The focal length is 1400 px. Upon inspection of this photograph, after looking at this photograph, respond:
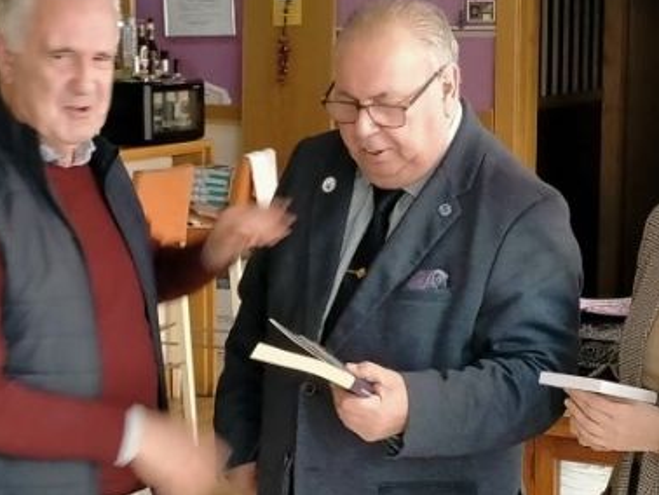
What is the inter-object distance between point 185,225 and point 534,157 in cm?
238

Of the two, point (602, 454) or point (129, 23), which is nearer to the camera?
point (602, 454)

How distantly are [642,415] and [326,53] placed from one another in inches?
225

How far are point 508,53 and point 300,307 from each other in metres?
5.14

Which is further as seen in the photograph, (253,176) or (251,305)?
(253,176)

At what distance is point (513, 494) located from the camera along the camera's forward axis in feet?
7.58

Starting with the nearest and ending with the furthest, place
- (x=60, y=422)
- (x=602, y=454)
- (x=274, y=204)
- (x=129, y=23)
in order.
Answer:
(x=60, y=422) → (x=274, y=204) → (x=602, y=454) → (x=129, y=23)

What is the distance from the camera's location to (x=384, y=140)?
2223 millimetres

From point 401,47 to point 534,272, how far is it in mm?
410

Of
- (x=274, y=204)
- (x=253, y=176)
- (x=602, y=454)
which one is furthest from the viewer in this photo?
(x=253, y=176)

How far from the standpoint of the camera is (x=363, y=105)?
2219 millimetres

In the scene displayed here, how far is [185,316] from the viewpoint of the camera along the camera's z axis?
5.78m

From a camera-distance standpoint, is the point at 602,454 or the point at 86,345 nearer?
the point at 86,345

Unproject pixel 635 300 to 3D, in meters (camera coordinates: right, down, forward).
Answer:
(0.51, 0.09, 2.35)

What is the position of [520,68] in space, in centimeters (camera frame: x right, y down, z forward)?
(99, -93, 729)

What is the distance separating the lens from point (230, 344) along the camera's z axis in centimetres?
254

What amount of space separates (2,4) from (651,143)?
715 cm

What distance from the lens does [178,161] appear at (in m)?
7.48

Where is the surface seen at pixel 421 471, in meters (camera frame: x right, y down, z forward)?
(0.15, 0.36, 2.24)

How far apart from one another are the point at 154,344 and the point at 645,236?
2.80 ft

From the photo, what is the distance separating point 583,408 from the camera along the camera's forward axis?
2176mm

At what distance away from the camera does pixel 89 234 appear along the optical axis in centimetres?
225

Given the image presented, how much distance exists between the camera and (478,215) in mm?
2217
